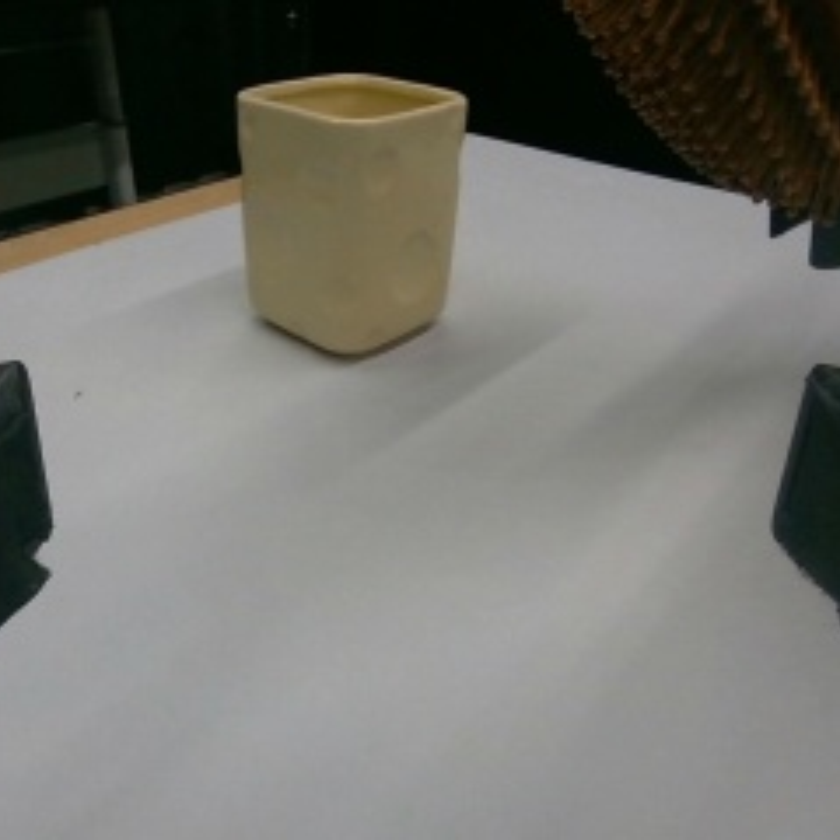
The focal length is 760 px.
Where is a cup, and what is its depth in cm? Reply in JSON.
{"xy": [348, 138], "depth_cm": 29.8}
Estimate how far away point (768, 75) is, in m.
0.18
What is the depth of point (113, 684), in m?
0.21
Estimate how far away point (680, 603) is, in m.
0.24
